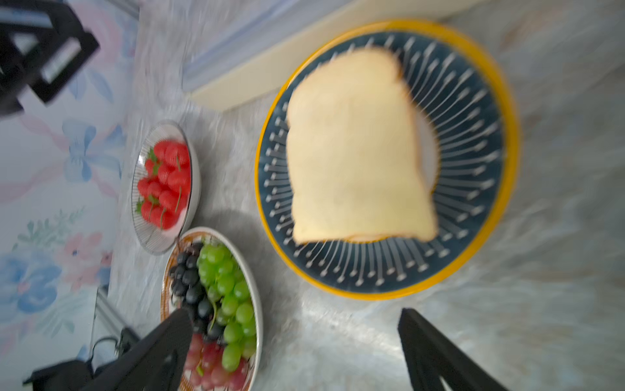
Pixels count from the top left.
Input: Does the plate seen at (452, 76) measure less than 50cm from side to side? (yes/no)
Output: yes
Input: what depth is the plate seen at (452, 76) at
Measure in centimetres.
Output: 15.5cm
